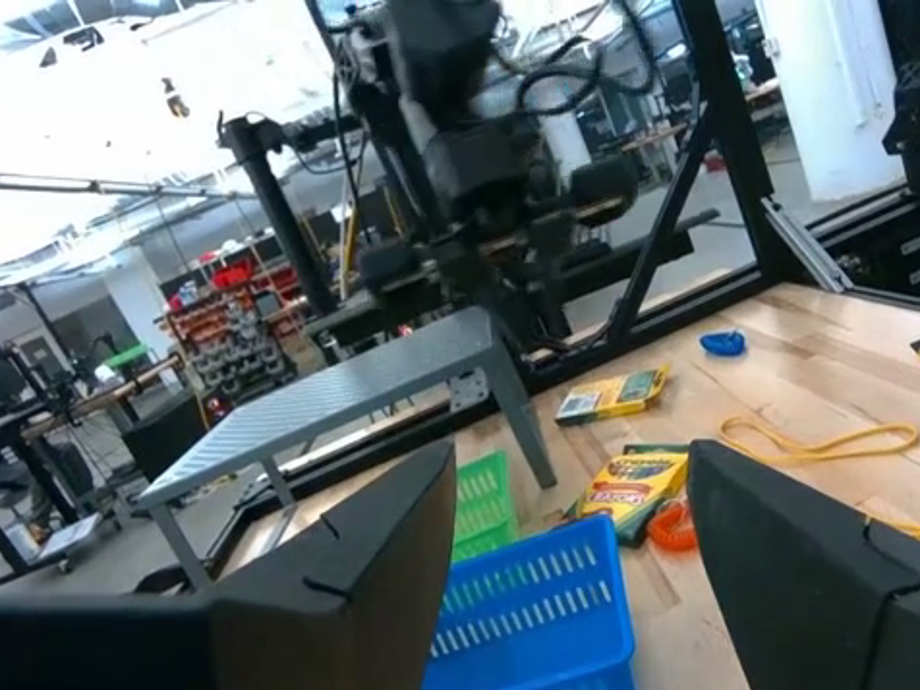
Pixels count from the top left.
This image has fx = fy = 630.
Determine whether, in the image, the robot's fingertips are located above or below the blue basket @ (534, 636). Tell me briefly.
In the image, the robot's fingertips are above the blue basket @ (534, 636).
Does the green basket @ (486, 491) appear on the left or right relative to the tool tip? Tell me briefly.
Left, that's it.
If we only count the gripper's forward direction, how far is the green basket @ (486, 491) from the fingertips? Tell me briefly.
Approximately 0.338 m.
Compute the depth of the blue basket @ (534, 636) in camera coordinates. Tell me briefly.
Roughly 0.365 m from the viewpoint.
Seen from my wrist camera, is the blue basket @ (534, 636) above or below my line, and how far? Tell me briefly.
Approximately 0.225 m down.
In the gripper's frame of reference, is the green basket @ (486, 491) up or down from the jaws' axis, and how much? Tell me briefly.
Approximately 0.220 m down.
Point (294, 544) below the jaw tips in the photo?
Yes.
